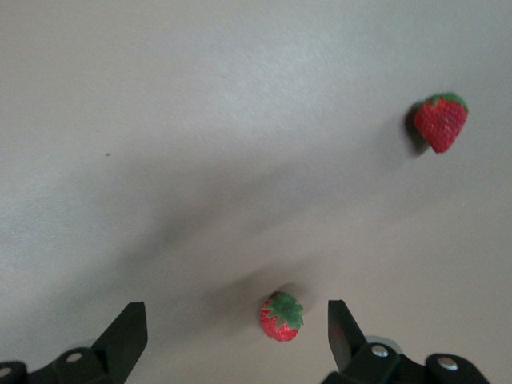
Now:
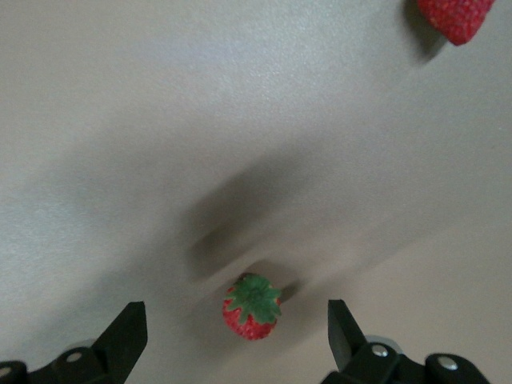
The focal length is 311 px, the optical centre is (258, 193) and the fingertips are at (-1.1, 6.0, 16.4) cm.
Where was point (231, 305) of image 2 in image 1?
[270, 314]
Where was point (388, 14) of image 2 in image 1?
[394, 123]
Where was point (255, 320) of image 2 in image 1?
[287, 326]
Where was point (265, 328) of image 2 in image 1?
[293, 333]
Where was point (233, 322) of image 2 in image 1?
[270, 327]
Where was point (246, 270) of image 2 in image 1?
[278, 289]
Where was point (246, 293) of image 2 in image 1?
[281, 306]
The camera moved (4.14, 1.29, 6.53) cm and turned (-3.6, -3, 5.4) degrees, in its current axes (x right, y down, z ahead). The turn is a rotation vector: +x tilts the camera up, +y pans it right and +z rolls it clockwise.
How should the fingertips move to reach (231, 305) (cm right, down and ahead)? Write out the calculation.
Match in image 1: (270, 314)
Lens distortion: small
With the camera's turn undone = (270, 314) rotated by (3.6, 3, -5.4) degrees = (296, 290)
Shift in x = 296 − 231 = 65 px
Pixels from centre = 296 − 258 = 38 px
Depth = (focal length × move right − pixels from centre × move ahead) ÷ shift = (311 × 4.14 − 38 × 6.53) ÷ 65 = (1287.54 − 248.14) ÷ 65 = 1039.4 ÷ 65 = 16.0 cm
Right of the camera = (x − centre x) × depth ÷ focal length = (231 − 258) × 16.0 ÷ 311 = -1.4 cm
Down from the camera = (y − centre y) × depth ÷ focal length = (305 − 193) × 16.0 ÷ 311 = 5.8 cm
Offset = (right, down, depth) − fingertips = (-1.4, 5.8, 16.0) − (-1.1, 6.0, 16.4) = (-0.3, -0.2, -0.4) cm
Would closing now pinch that exact spot? yes
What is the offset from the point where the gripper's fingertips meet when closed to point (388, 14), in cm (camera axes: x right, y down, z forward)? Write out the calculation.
Match in image 1: (394, 123)
Lens distortion: small
With the camera's turn undone = (394, 123) rotated by (3.6, 3, -5.4) degrees = (408, 86)
Shift in y = 86 − 14 = 72 px
Pixels from centre = 86 − 193 = -107 px
Depth = (focal length × move down − pixels from centre × move ahead) ÷ shift = (311 × 1.29 − (-107) × 6.53) ÷ 72 = (401.19 − (-698.71)) ÷ 72 = 1099.9 ÷ 72 = 15.3 cm
Right of the camera ≈ 6.5 cm
Down from the camera ≈ -9.0 cm
Offset = (right, down, depth) − fingertips = (6.5, -9.0, 15.3) − (-1.1, 6.0, 16.4) = (7.6, -15.0, -1.1) cm
Would closing now pinch that exact spot? no
